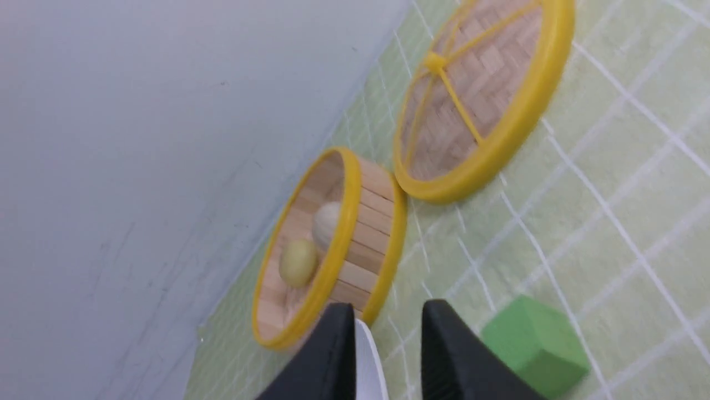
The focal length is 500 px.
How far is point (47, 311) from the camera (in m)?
1.037
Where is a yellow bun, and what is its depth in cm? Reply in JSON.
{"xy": [299, 254], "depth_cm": 55.8}
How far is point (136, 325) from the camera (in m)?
1.094
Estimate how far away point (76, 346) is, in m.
1.103
